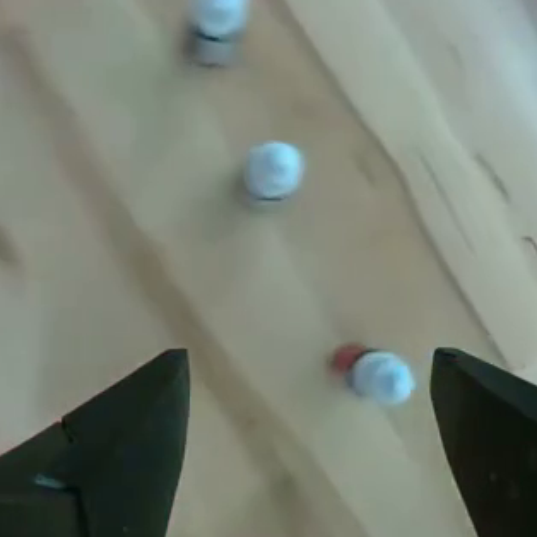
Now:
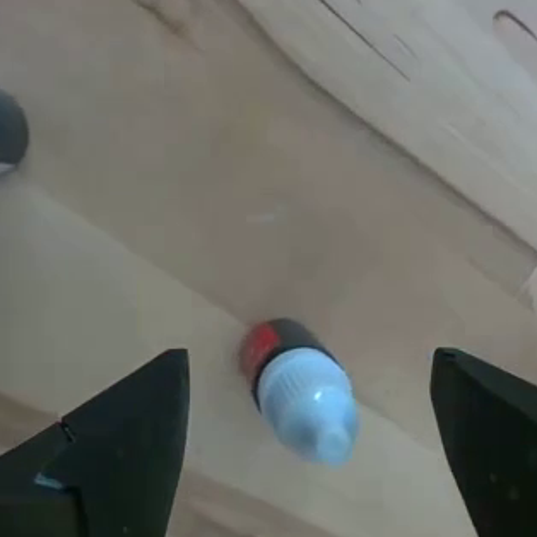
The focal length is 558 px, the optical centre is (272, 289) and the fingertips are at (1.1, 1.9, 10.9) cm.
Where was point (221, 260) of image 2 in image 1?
[343, 300]
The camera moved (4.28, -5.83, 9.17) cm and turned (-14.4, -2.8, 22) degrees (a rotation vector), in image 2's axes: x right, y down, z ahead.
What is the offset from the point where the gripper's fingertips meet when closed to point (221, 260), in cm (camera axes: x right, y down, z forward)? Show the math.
Same point in image 1: (343, 300)
Lens distortion: small
Corrected for the turn = (343, 300) rotated by (14.4, 2.8, -22) degrees = (345, 126)
Disparity in y = 126 − 260 = -134 px
Pixels from centre = 126 − 289 = -163 px
Depth = (focal length × move down − pixels from centre × move ahead) / disparity = (558 × (-5.83) − (-163) × 9.17) / (-134) = (-3253.14 − (-1494.71)) / (-134) = -1758.43 / (-134) = 13.1 cm
Right of the camera = (x − centre x) × depth / focal length = (221 − 272) × 13.1 / 558 = -1.2 cm
Down from the camera = (y − centre y) × depth / focal length = (260 − 289) × 13.1 / 558 = -0.7 cm
Offset = (right, down, depth) − fingertips = (-1.2, -0.7, 13.1) − (1.1, 1.9, 10.9) = (-2.3, -2.6, 2.2) cm
Between the fingers? no
